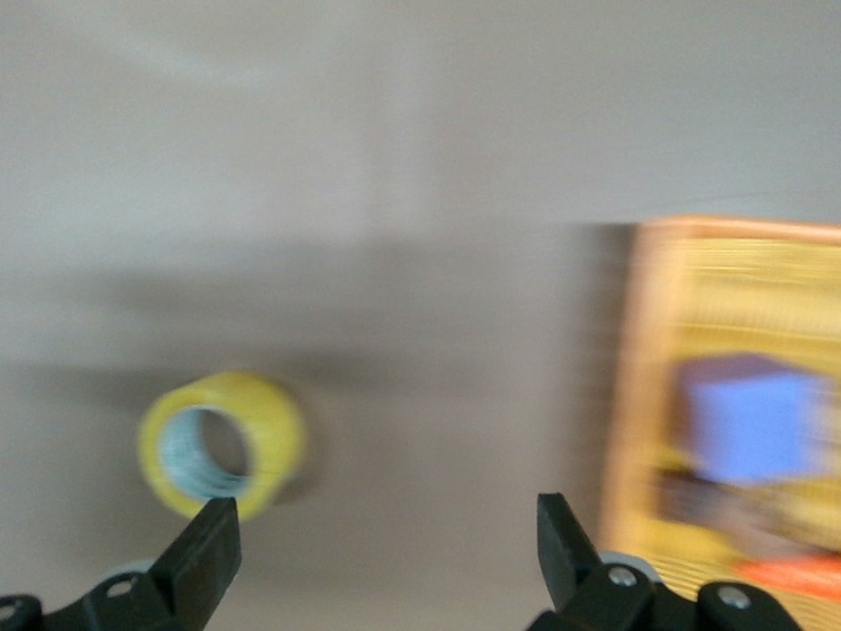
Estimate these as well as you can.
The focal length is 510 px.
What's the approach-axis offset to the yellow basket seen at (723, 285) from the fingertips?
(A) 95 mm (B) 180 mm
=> B
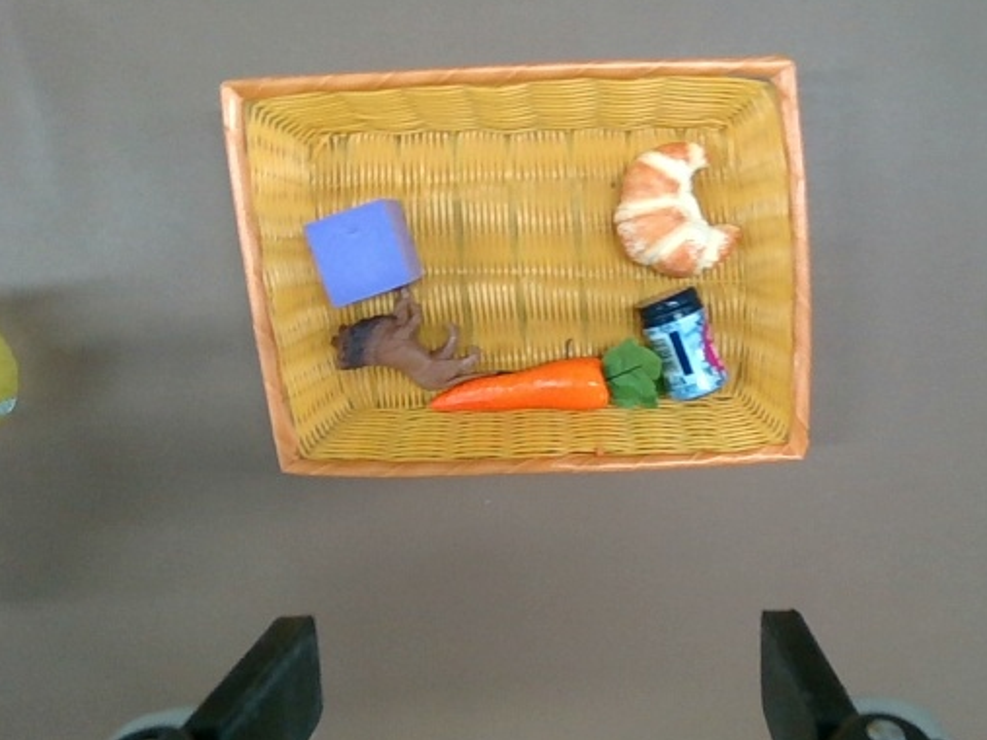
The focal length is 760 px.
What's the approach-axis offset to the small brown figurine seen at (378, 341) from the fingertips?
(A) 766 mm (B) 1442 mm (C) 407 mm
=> C
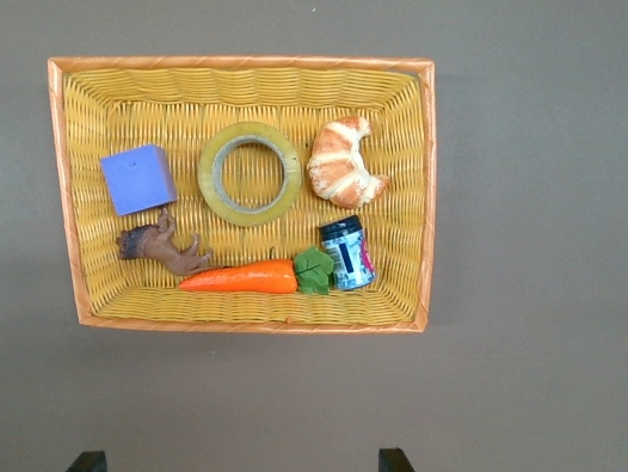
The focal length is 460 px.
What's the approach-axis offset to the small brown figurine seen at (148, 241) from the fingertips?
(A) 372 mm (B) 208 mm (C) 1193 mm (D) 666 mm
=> A
